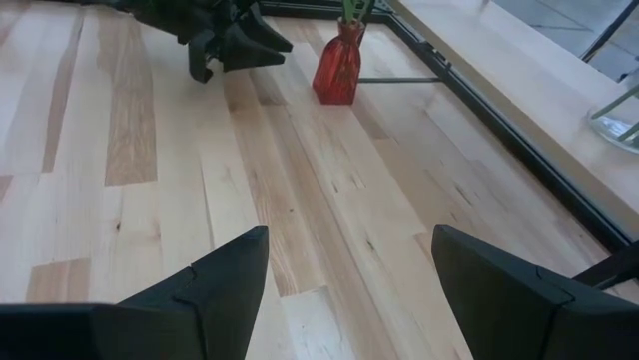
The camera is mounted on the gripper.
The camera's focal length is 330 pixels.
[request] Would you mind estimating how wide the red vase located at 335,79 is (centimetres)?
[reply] 5.5 cm
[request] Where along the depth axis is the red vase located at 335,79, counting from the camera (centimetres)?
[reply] 45.1 cm
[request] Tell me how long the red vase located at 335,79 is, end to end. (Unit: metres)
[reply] 0.108 m
